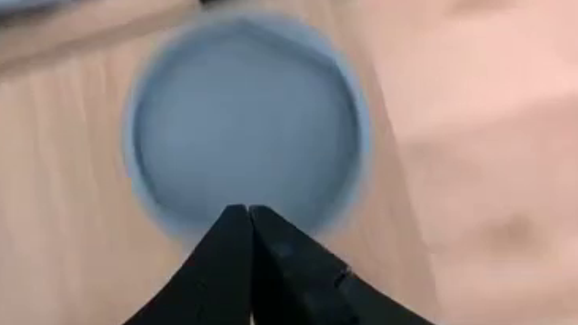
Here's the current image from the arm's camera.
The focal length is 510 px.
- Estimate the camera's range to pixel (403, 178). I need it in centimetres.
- Somewhere near 19.6 centimetres.
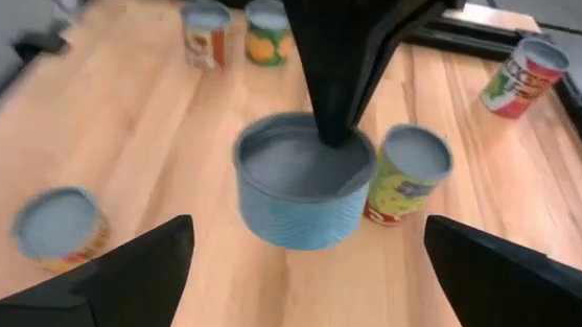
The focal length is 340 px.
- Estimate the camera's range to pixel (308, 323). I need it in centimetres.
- Somewhere near 27.8 centimetres.
